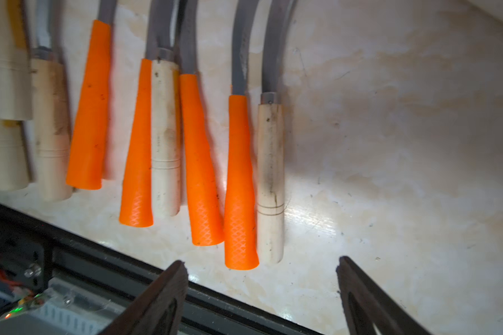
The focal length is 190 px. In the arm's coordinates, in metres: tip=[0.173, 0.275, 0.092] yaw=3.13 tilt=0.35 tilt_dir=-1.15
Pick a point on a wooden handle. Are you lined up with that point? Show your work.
Wooden handle: pixel (270, 175)
Where the gripper would land: (275, 215)
Error right in the image ≈ -0.005 m
Error up in the image ≈ 0.032 m
Image right, in the arm's axes = (cos(yaw), sin(yaw)) = (cos(3.13), sin(3.13)) = (-1.000, 0.012)
Image up, in the arm's axes = (-sin(yaw), cos(yaw)) = (-0.012, -1.000)
Move = error right × image right + error up × image up = -0.005 × (-1.000, 0.012) + 0.032 × (-0.012, -1.000) = (0.005, -0.032) m
Target = tip + move = (0.173, 0.275) + (0.005, -0.032) = (0.178, 0.243) m
Length of the move = √(0.005² + (-0.032)²) = 0.032 m
Lined up (within 0.02 m)? 0.032 ≥ 0.02, so no
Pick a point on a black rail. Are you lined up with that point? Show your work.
Black rail: pixel (115, 256)
Where the gripper would land: (275, 215)
Error right in the image ≈ -0.185 m
Error up in the image ≈ -0.069 m
Image right, in the arm's axes = (cos(yaw), sin(yaw)) = (cos(3.13), sin(3.13)) = (-1.000, 0.012)
Image up, in the arm's axes = (-sin(yaw), cos(yaw)) = (-0.012, -1.000)
Move = error right × image right + error up × image up = -0.185 × (-1.000, 0.012) + (-0.069) × (-0.012, -1.000) = (0.186, 0.067) m
Target = tip + move = (0.173, 0.275) + (0.186, 0.067) = (0.359, 0.342) m
Length of the move = √(0.186² + 0.067²) = 0.198 m
Lined up (within 0.02 m)? 0.198 ≥ 0.02, so no
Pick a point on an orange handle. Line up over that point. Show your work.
Orange handle: pixel (240, 181)
Where the gripper would land: (275, 215)
Error right in the image ≈ -0.033 m
Error up in the image ≈ 0.024 m
Image right, in the arm's axes = (cos(yaw), sin(yaw)) = (cos(3.13), sin(3.13)) = (-1.000, 0.012)
Image up, in the arm's axes = (-sin(yaw), cos(yaw)) = (-0.012, -1.000)
Move = error right × image right + error up × image up = -0.033 × (-1.000, 0.012) + 0.024 × (-0.012, -1.000) = (0.033, -0.024) m
Target = tip + move = (0.173, 0.275) + (0.033, -0.024) = (0.206, 0.251) m
Length of the move = √(0.033² + (-0.024)²) = 0.041 m
Lined up already (within 0.02 m)? 0.041 ≥ 0.02, so no
